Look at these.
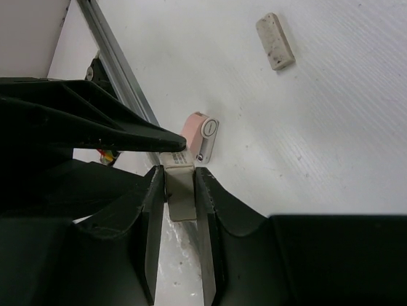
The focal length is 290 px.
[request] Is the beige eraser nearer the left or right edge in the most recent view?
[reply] Right.
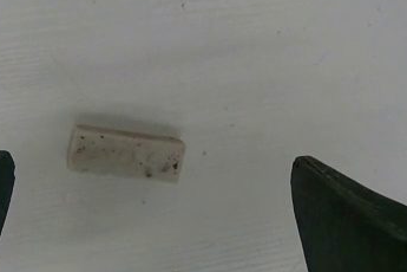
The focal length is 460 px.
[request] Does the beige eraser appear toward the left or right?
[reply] Left.
